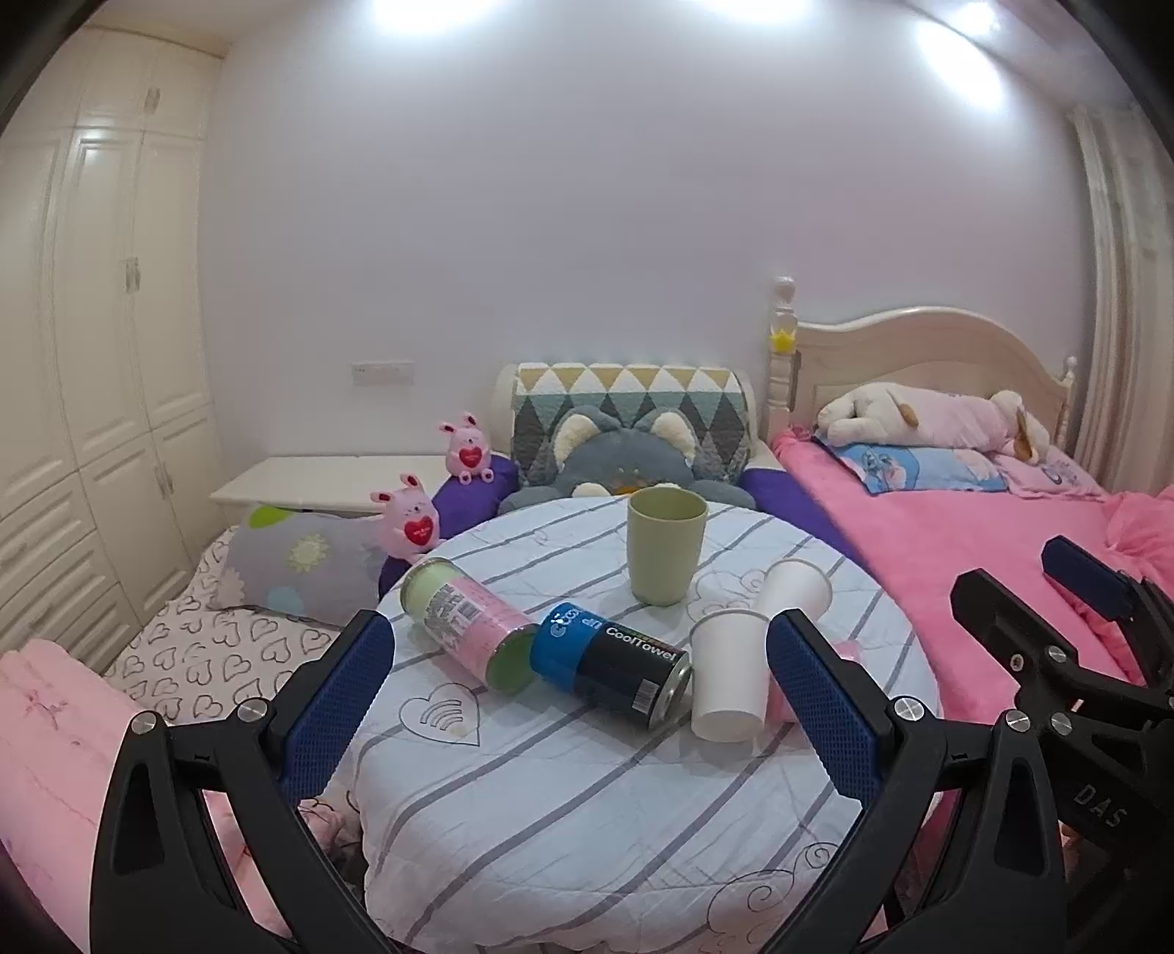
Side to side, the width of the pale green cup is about 0.070 meters.
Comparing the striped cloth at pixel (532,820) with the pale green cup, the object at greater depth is the pale green cup.
